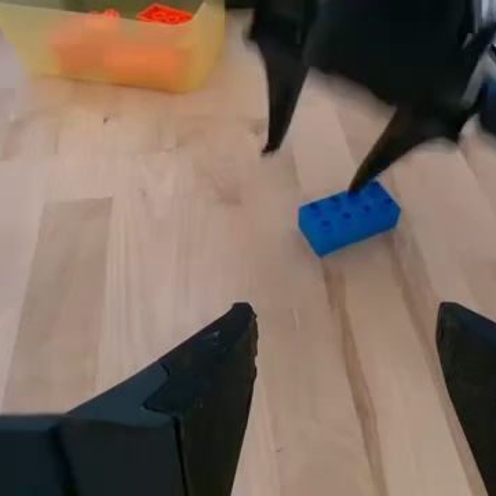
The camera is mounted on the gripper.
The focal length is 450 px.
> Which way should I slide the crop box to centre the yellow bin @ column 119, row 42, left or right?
left
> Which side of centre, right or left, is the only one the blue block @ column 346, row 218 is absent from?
left
